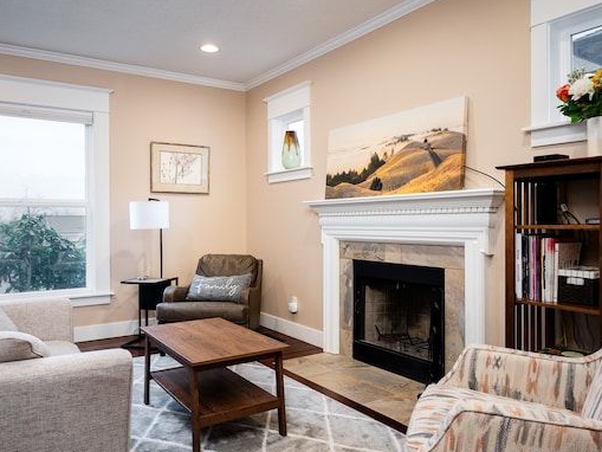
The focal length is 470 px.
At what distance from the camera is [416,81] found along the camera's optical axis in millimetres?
3385

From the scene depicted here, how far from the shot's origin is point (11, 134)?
4.15 m

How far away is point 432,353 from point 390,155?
4.70 feet

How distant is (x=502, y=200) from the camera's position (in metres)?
2.83

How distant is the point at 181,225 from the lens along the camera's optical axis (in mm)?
4965

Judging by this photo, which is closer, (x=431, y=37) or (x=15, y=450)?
(x=15, y=450)

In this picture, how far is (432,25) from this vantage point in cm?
327

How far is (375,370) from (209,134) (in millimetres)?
3050

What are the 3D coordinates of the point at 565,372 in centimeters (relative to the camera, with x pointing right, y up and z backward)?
(102, -57, -188)

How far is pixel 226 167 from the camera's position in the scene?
527cm

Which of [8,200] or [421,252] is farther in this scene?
[8,200]

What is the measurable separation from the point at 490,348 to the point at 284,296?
293 cm

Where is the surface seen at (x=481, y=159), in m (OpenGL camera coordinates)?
(1.11, 0.41, -2.97)

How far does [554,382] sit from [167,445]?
180cm

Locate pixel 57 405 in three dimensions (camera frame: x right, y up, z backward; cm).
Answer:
(-92, -68, -174)

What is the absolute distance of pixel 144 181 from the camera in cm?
473

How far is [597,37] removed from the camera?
253 cm

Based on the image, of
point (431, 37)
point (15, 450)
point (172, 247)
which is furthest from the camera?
point (172, 247)

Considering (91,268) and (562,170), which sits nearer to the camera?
(562,170)

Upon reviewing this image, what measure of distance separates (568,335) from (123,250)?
3.81 metres

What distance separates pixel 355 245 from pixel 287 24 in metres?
1.84

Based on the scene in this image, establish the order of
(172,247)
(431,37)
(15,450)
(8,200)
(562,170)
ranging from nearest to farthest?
(15,450) → (562,170) → (431,37) → (8,200) → (172,247)

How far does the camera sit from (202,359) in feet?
7.52
